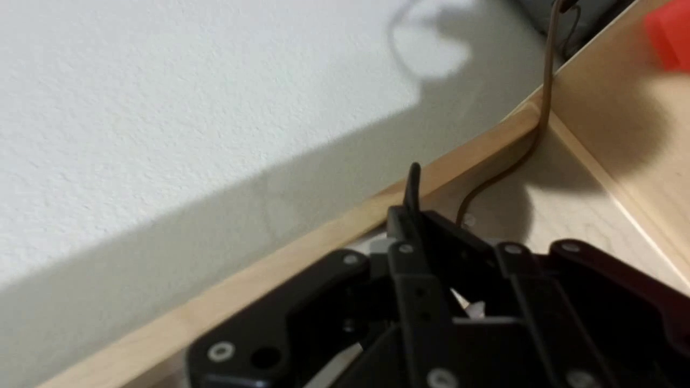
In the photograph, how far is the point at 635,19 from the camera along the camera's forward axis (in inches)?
10.70

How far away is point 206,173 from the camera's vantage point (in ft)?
1.598

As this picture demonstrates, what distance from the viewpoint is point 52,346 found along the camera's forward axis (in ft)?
1.227

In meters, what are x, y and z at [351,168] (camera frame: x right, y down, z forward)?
(0.006, -0.038, 0.567)

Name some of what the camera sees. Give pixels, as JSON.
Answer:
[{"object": "cap", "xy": [413, 185]}]

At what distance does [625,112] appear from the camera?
0.986 feet

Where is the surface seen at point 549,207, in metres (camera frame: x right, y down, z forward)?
(0.186, 0.012, 0.364)

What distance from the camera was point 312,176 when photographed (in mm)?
538

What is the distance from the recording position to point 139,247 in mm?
431

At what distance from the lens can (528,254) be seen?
0.120m

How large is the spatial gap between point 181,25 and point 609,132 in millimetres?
533

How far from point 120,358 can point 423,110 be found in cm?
58.3

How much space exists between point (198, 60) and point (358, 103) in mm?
237

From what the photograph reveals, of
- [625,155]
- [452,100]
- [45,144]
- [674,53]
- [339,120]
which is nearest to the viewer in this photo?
[674,53]

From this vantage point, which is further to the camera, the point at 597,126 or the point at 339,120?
the point at 339,120

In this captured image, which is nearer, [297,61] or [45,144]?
[45,144]

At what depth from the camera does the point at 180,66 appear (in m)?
0.529

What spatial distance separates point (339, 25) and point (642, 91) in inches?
19.08
